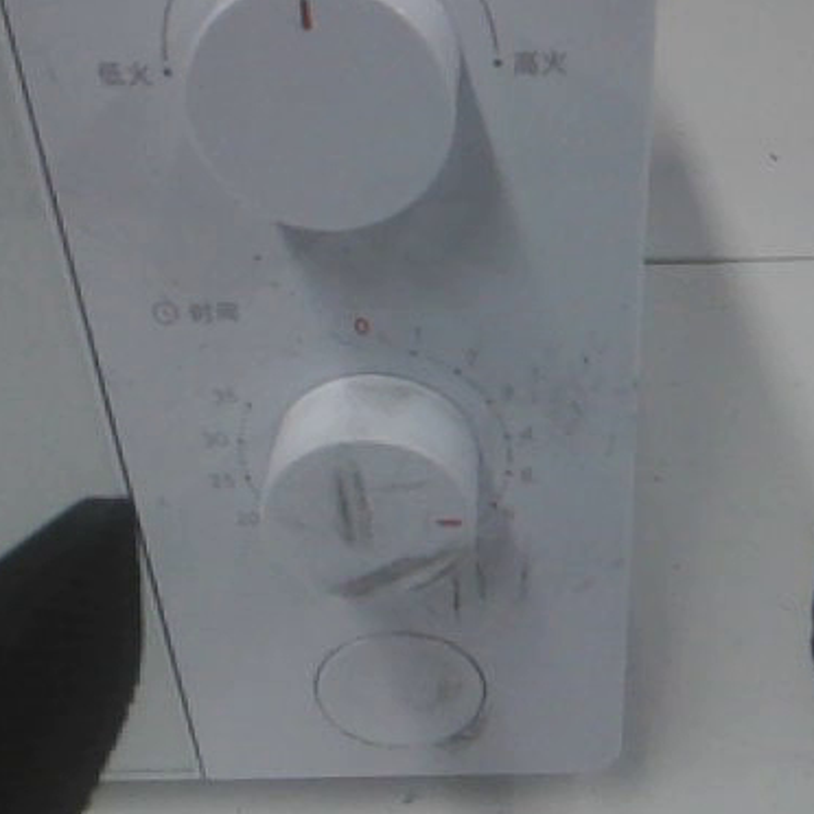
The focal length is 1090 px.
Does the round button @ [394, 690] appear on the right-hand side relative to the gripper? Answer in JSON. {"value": false}
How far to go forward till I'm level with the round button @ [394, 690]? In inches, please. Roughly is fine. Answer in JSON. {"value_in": 3}
